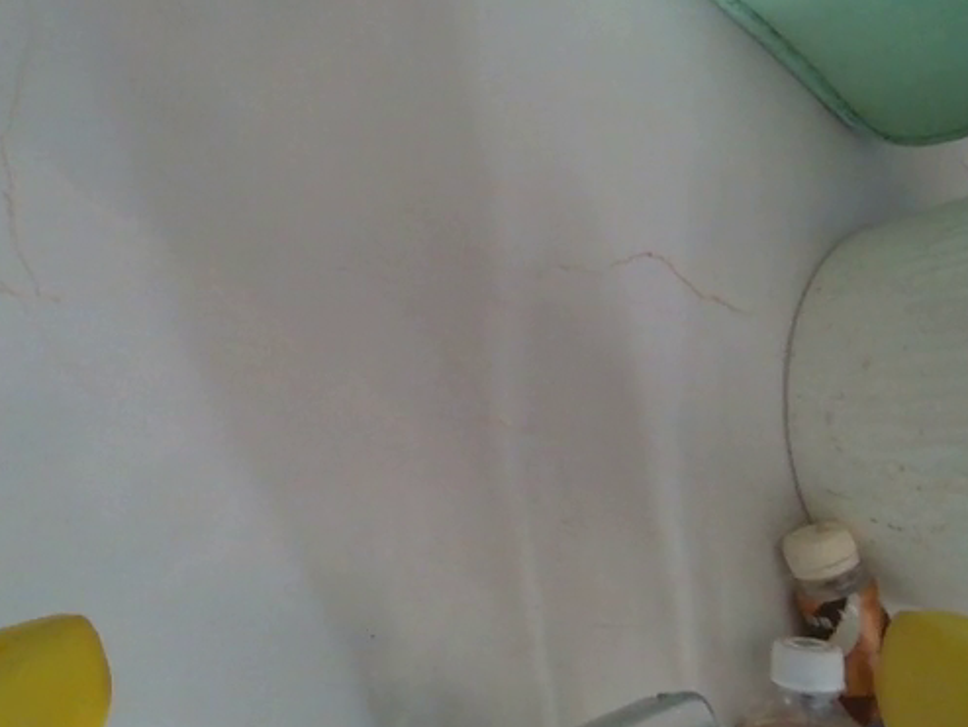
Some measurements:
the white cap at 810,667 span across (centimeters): 3.1
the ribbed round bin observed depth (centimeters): 32.1
